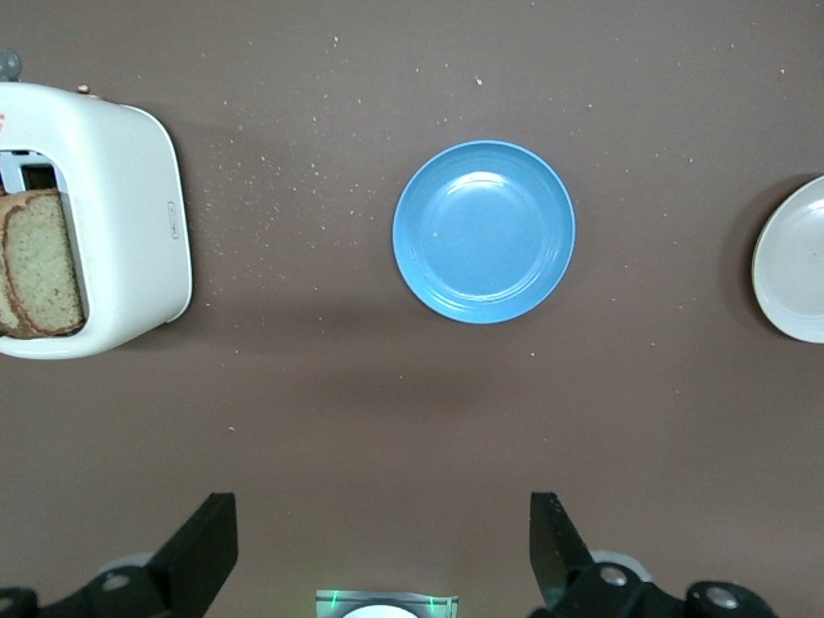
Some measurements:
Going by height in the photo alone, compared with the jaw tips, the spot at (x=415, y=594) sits lower.
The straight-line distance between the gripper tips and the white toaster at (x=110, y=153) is 399 millimeters.
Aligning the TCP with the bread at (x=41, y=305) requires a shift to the left.
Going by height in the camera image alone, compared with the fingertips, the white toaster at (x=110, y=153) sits higher.
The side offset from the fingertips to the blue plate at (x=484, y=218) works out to 85 millimeters right.
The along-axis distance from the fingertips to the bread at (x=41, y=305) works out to 208 millimeters.
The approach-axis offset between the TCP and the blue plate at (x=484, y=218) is 401 millimeters.
